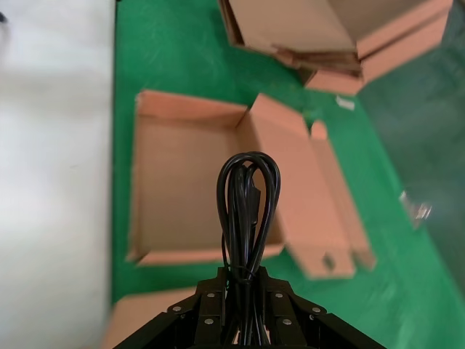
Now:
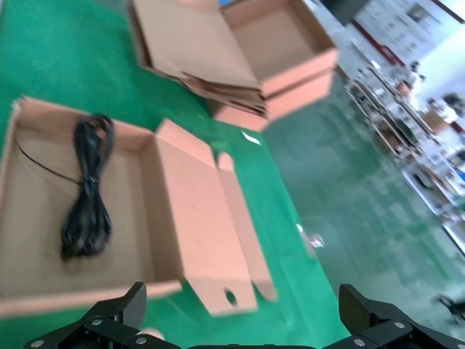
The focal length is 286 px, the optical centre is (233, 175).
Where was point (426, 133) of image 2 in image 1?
out of view
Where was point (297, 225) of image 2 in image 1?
[400, 194]
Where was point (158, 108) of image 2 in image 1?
[248, 83]
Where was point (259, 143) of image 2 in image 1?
[354, 107]
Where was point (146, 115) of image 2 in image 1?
[238, 90]
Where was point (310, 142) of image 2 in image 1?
[416, 98]
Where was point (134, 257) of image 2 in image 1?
hidden
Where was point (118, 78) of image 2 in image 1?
[212, 59]
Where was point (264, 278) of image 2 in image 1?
[364, 247]
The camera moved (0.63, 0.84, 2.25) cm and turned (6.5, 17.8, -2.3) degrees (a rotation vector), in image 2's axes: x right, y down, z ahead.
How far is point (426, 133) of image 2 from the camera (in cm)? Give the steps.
Match in image 1: out of view, so can't triangulate
Depth ≈ 474.0 cm
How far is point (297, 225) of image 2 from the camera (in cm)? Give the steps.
Match in image 1: (400, 194)
Lens distortion: small
With the camera's turn undone = (400, 194) rotated by (-6.5, -17.8, 2.3) degrees = (296, 227)
Disparity in y = 227 − 225 = 2 px, too small to triangulate
Depth ≈ 65.7 cm
